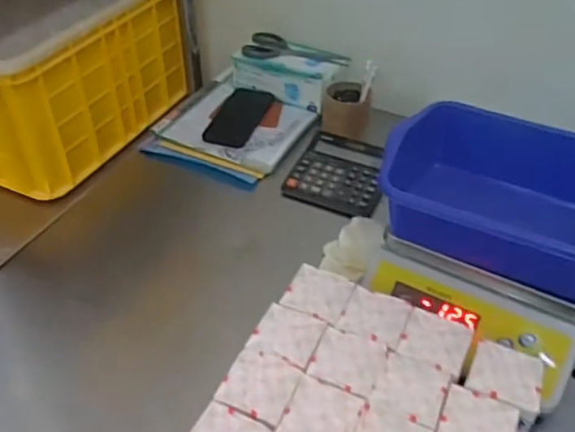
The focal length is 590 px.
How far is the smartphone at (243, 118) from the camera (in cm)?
108.1
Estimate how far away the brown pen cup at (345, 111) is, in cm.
104.3
